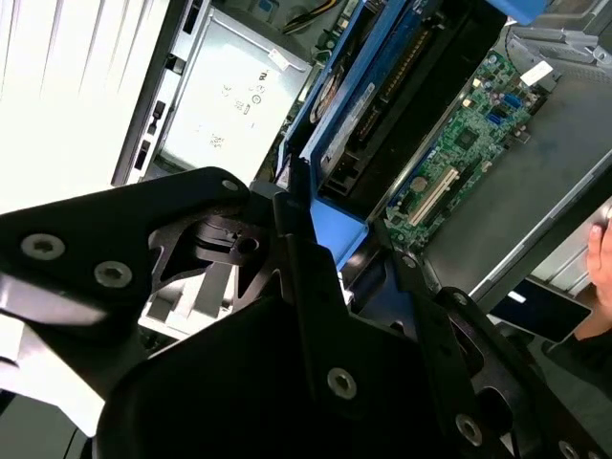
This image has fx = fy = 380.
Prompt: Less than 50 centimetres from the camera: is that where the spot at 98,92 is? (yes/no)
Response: Yes.

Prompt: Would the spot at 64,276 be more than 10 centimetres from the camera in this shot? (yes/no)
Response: No.

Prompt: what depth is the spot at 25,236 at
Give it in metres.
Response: Approx. 0.065 metres.

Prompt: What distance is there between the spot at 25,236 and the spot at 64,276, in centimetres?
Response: Approx. 1.1 centimetres.

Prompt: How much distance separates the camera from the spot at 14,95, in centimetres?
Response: Approx. 27.0 centimetres.

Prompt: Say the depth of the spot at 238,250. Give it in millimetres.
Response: Approx. 108 millimetres.

